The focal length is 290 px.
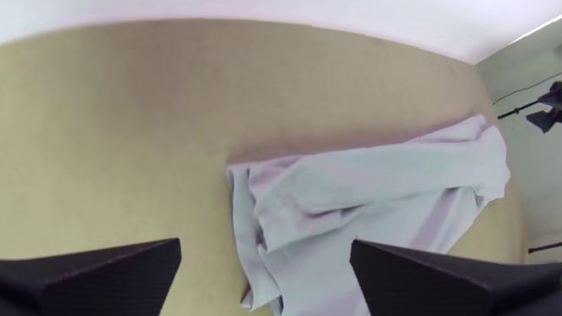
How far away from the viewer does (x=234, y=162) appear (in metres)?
0.23

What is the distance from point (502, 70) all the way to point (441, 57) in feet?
4.19

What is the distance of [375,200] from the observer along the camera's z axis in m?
0.29

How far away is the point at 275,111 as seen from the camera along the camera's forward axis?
265mm

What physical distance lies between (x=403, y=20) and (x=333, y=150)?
1.009 ft

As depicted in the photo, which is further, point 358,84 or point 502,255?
point 502,255

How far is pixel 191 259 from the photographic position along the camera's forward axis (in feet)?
0.62

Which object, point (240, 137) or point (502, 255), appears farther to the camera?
point (502, 255)

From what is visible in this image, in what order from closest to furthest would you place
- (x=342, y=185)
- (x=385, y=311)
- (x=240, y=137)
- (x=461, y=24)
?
(x=385, y=311), (x=240, y=137), (x=342, y=185), (x=461, y=24)

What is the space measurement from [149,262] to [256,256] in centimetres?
14.4

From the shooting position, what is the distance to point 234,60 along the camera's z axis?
0.840 ft

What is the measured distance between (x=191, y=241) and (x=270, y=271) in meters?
0.07

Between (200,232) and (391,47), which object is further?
(391,47)

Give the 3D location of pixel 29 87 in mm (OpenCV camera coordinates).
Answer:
(-187, -56, 152)

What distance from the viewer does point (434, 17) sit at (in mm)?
439

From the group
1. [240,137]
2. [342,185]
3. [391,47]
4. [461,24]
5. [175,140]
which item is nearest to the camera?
[175,140]

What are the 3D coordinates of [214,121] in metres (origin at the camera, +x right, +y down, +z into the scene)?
(-0.053, -0.030, 0.229)

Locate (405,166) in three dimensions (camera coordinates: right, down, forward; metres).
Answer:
(0.149, 0.009, 0.326)

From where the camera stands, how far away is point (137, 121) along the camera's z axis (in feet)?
0.64

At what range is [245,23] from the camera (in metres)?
0.28

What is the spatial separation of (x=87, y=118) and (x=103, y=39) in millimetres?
73

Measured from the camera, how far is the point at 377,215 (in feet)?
0.96

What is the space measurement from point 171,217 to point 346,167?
0.17 meters
